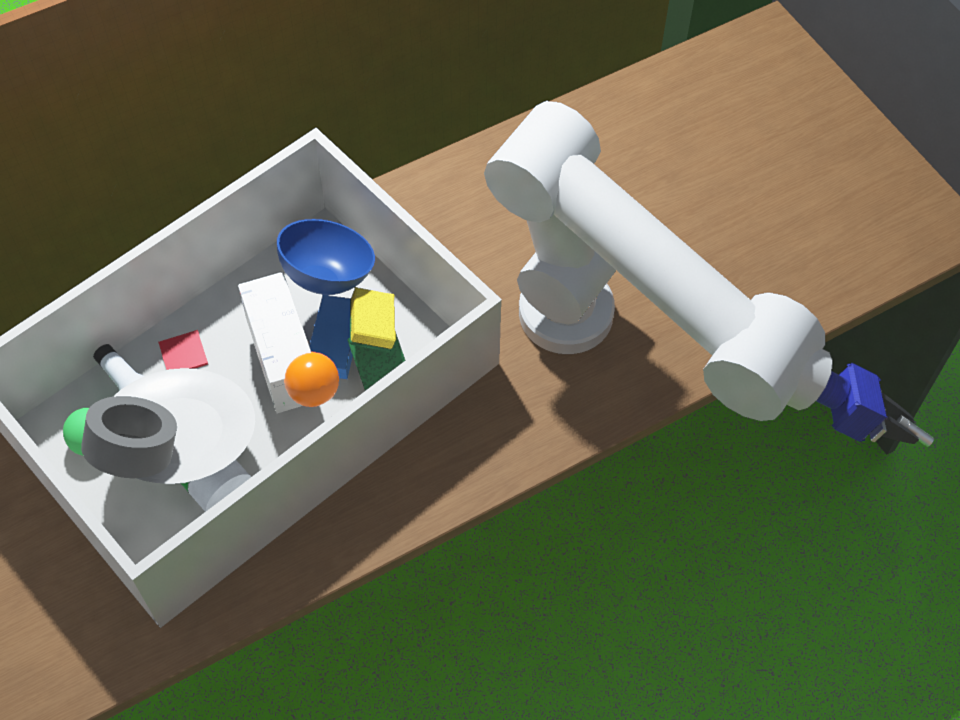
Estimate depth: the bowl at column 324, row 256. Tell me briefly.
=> Maybe 1.98 meters.
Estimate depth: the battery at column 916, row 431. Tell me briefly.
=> Maybe 1.74 meters.
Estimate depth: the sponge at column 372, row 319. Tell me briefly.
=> Maybe 1.89 meters.
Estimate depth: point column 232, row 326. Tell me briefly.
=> Maybe 2.03 meters.
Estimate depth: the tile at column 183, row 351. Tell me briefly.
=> Maybe 2.00 meters.
